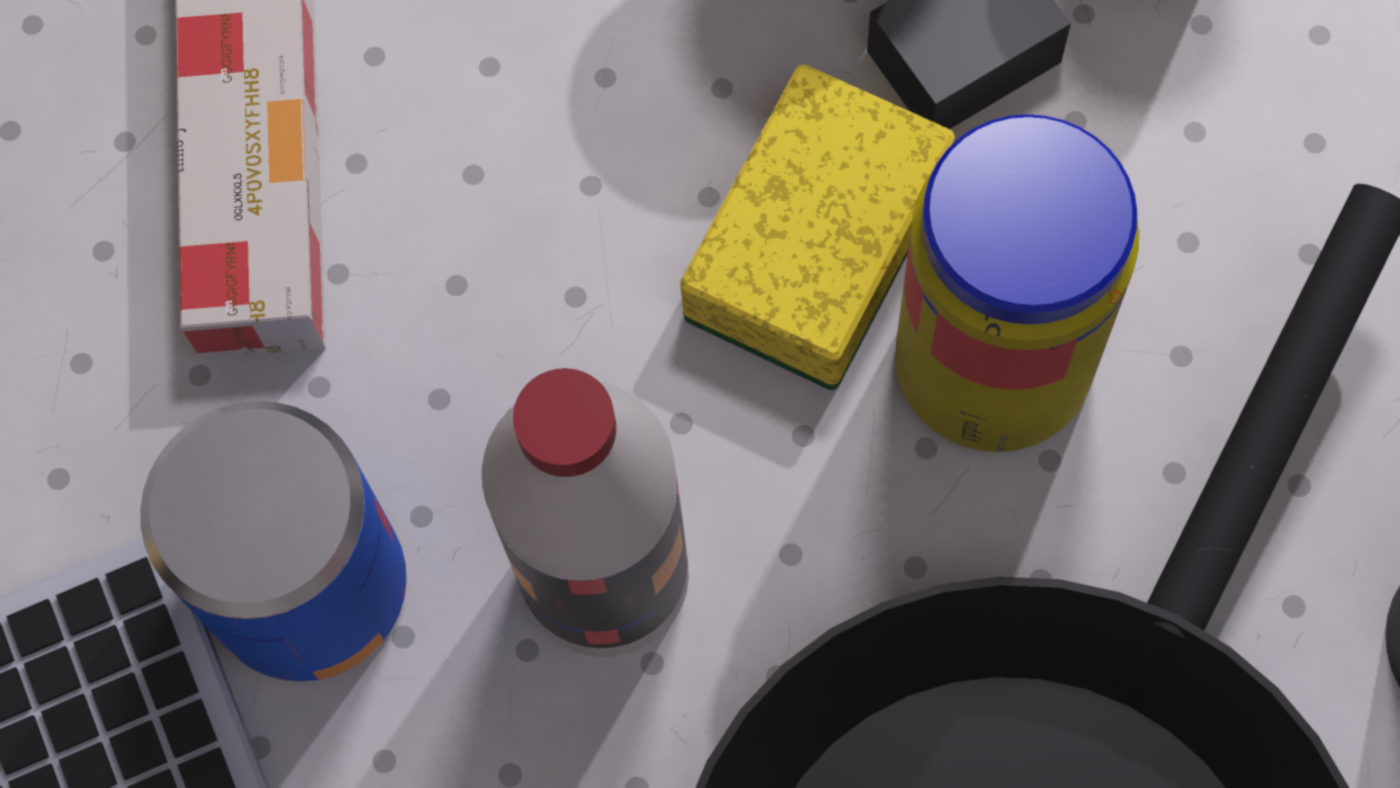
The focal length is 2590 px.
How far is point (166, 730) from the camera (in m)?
0.920
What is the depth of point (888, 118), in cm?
96.1
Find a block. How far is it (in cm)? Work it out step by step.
Position in the image: (964, 51)
Endpoints: (876, 65), (1058, 65)
Size in pixels = 1058 - 876 = 182 px
Actual size ≈ 7.1 cm
Distance from the camera = focal length * actual size / size in pixels = 2590 * 7.1 / 182 = 101.0 cm
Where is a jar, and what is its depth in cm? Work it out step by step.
Position in the image: (1014, 280)
Endpoints: (907, 256), (1119, 309)
Size in pixels = sqrt((1119 - 907)^2 + (309 - 256)^2) = 219 px
Actual size ≈ 7.0 cm
Distance from the camera = focal length * actual size / size in pixels = 2590 * 7.0 / 219 = 82.8 cm
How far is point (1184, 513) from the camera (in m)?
0.951
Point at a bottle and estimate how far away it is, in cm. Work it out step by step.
Position in the image: (588, 512)
Endpoints: (503, 545), (676, 476)
Size in pixels = sqrt((676 - 503)^2 + (545 - 476)^2) = 186 px
Actual size ≈ 5.8 cm
Distance from the camera = focal length * actual size / size in pixels = 2590 * 5.8 / 186 = 80.8 cm
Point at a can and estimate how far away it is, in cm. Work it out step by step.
Position in the image: (274, 540)
Endpoints: (197, 616), (357, 465)
Size in pixels = sqrt((357 - 197)^2 + (616 - 465)^2) = 220 px
Actual size ≈ 7.1 cm
Distance from the camera = focal length * actual size / size in pixels = 2590 * 7.1 / 220 = 83.6 cm
